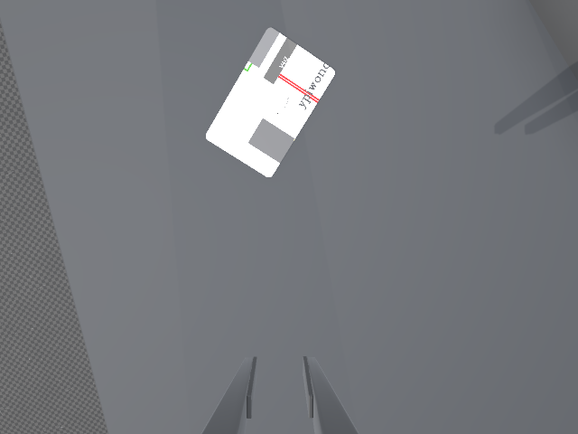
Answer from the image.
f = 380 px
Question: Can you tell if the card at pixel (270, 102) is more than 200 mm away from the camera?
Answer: Yes

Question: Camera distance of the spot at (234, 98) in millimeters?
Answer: About 261 mm.

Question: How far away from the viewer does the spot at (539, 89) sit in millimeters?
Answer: 266 mm.

